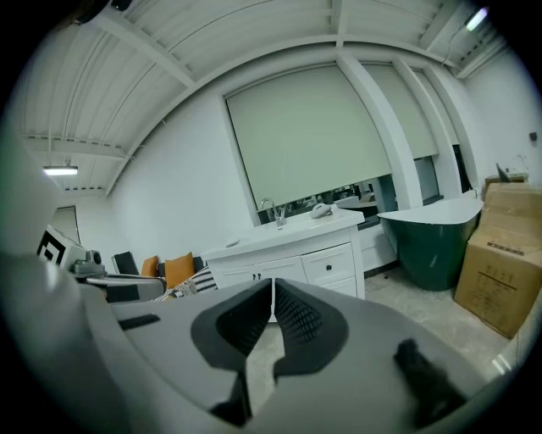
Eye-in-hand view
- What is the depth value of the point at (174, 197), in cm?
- Somewhere near 143.8 cm.
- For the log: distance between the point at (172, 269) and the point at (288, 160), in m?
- Around 1.957 m, point to point.
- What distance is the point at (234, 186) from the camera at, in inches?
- I'd estimate 49.4 in.
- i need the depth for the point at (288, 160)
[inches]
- 52.0 in.
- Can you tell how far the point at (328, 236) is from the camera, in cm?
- 66.6 cm from the camera.
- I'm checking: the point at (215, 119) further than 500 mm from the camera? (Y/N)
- Y
